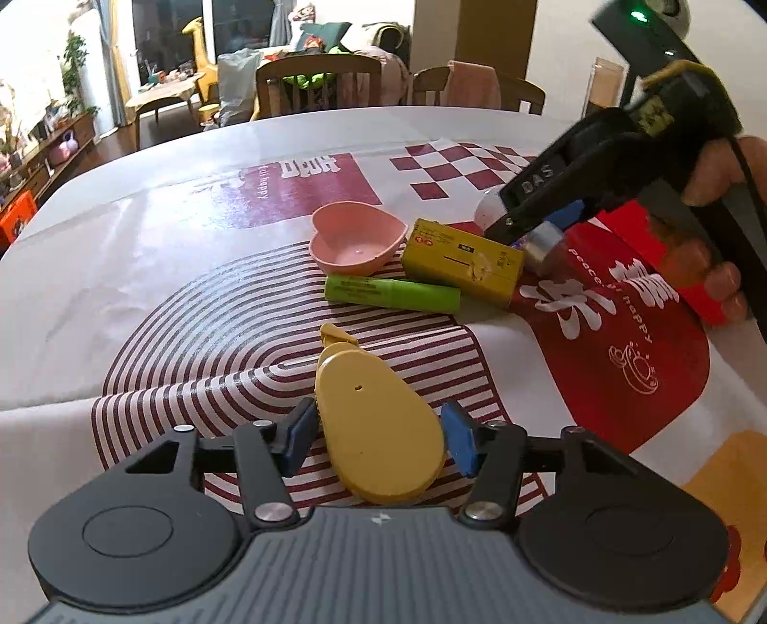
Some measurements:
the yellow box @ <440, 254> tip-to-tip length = 6.9 centimetres
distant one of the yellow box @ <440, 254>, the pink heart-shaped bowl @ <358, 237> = the pink heart-shaped bowl
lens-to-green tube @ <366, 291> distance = 21.0 centimetres
